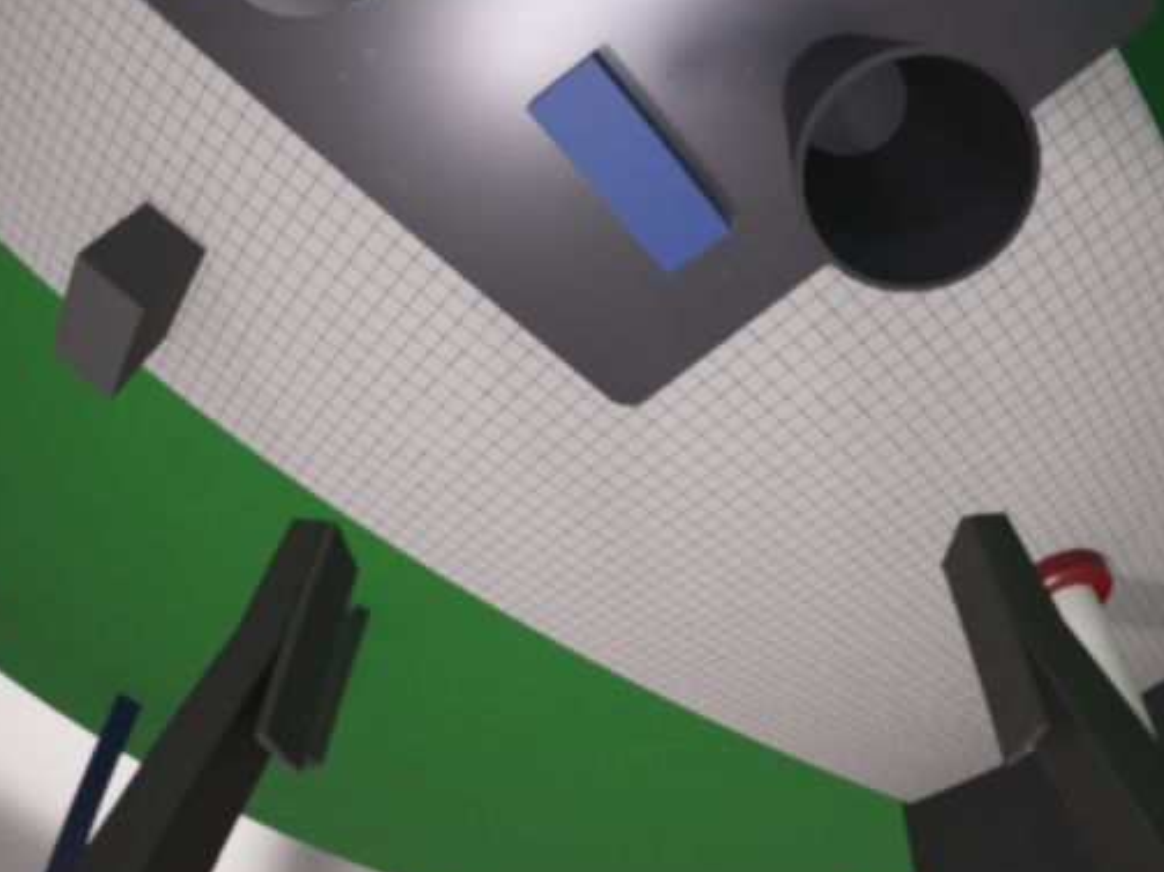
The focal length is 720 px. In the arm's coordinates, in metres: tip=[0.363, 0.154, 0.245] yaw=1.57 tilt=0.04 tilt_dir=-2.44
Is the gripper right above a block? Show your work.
Block: at (630, 163)
Where the gripper would land: (661, 125)
Error right in the picture ≈ -0.013 m
Error up in the picture ≈ -0.011 m
Picture right, in the arm's axes = (cos(yaw), sin(yaw)) = (cos(1.57), sin(1.57)) = (0.001, 1.000)
Picture up, in the arm's axes = (-sin(yaw), cos(yaw)) = (-1.000, 0.001)
Move = error right × picture right + error up × picture up = -0.013 × (0.001, 1.000) + (-0.011) × (-1.000, 0.001) = (0.011, -0.013) m
New position = tip + move = (0.363, 0.154) + (0.011, -0.013) = (0.374, 0.141) m
Distance to move = √(0.011² + (-0.013)²) = 0.017 m
Lined up (within 0.02 m)? 0.017 < 0.02, so yes
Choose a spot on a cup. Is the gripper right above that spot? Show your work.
Cup: at (908, 160)
Where the gripper would land: (661, 125)
Error right in the picture ≈ 0.104 m
Error up in the picture ≈ -0.003 m
Picture right, in the arm's axes = (cos(yaw), sin(yaw)) = (cos(1.57), sin(1.57)) = (0.001, 1.000)
Picture up, in the arm's axes = (-sin(yaw), cos(yaw)) = (-1.000, 0.001)
Move = error right × picture right + error up × picture up = 0.104 × (0.001, 1.000) + (-0.003) × (-1.000, 0.001) = (0.003, 0.104) m
New position = tip + move = (0.363, 0.154) + (0.003, 0.104) = (0.366, 0.258) m
Distance to move = √(0.003² + 0.104²) = 0.104 m
Lined up (within 0.02 m)? 0.104 ≥ 0.02, so no
